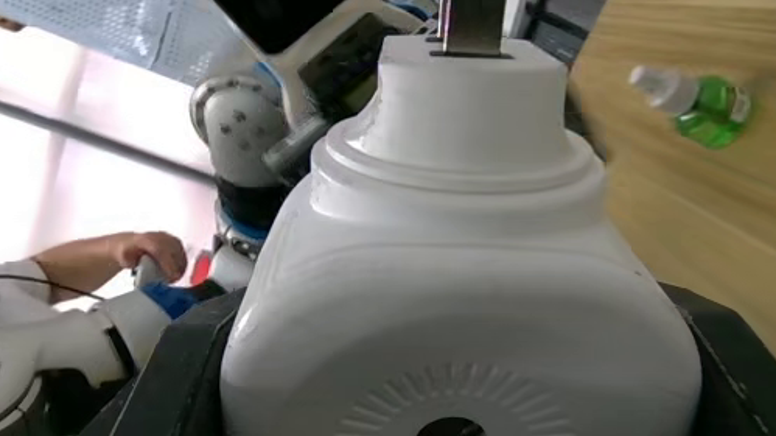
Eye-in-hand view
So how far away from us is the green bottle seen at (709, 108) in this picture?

The camera is 408 millimeters from the green bottle seen at (709, 108).

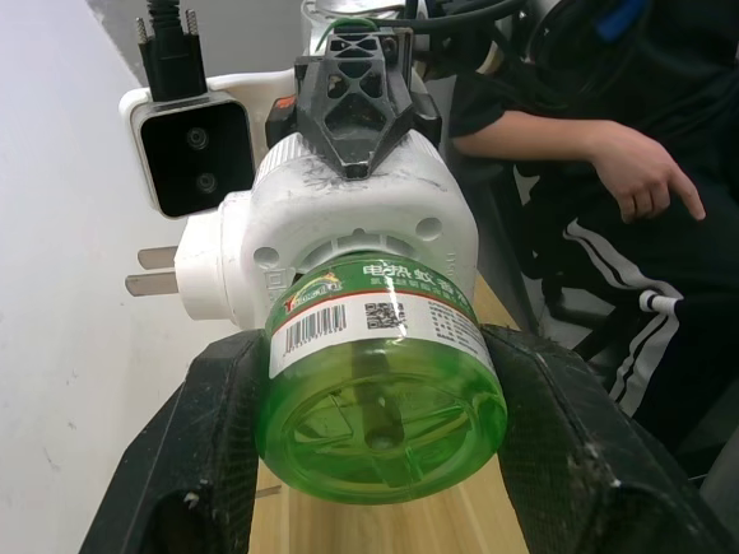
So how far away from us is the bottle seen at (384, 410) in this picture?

The camera is 80 millimeters from the bottle seen at (384, 410).

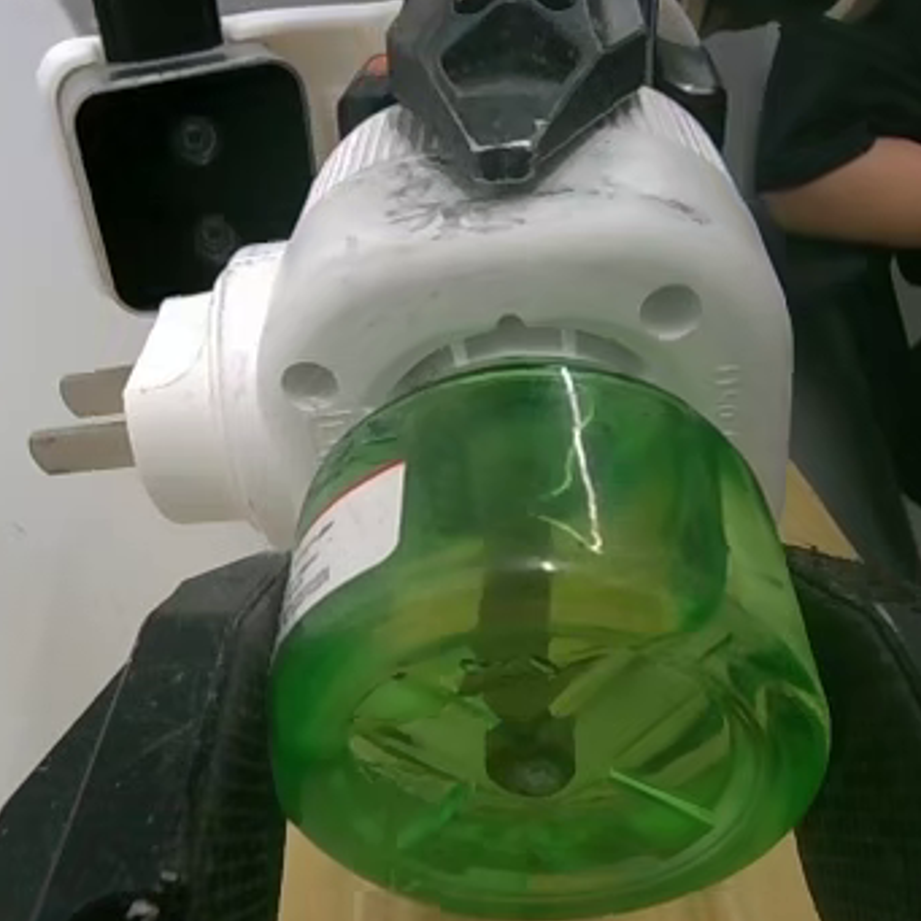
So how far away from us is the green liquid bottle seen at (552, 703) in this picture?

The camera is 74 millimeters from the green liquid bottle seen at (552, 703).

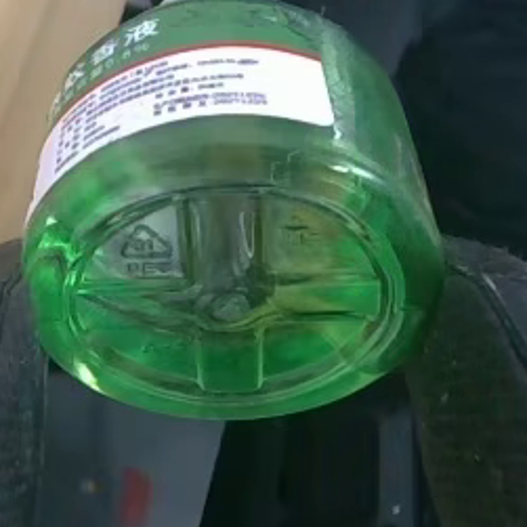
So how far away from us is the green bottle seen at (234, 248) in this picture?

The camera is 85 millimeters from the green bottle seen at (234, 248).

